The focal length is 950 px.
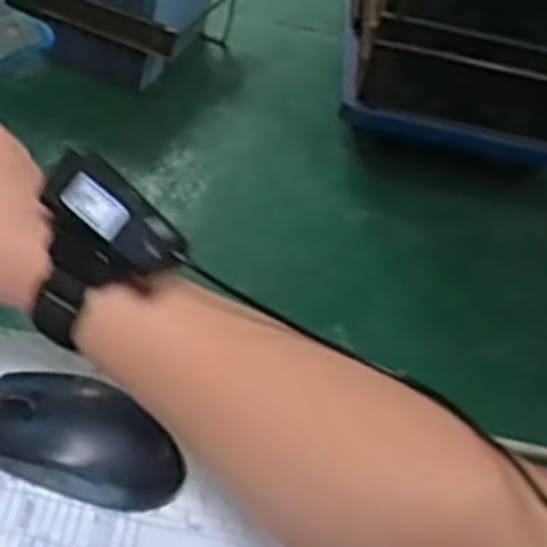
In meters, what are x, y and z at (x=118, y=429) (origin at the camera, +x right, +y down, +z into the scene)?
(-0.080, 0.078, 0.494)

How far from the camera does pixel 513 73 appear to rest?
2165 millimetres

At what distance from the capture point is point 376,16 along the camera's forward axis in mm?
2198

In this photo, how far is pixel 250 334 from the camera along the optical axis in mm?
428

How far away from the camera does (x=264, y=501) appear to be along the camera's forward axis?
0.432m

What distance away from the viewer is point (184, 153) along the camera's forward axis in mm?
2365

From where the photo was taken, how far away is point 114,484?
0.484m

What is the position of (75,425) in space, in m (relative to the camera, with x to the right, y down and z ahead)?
(-0.101, 0.076, 0.489)

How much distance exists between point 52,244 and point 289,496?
5.91 inches

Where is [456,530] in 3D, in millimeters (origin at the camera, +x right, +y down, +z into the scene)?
(67, 95, 388)

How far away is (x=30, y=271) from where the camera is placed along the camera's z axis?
43.1cm

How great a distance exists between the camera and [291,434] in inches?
16.56

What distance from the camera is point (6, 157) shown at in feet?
1.475
